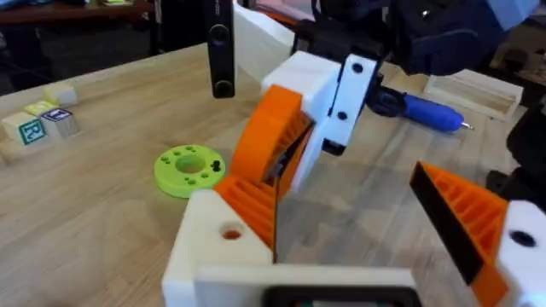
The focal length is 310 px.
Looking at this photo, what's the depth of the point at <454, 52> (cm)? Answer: 26 centimetres
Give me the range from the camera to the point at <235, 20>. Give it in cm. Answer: 29 centimetres
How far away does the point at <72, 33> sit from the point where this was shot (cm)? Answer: 269 centimetres
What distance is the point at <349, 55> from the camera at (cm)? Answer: 20 centimetres
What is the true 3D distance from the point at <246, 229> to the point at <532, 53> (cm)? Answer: 183 centimetres
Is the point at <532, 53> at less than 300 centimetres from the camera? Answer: yes
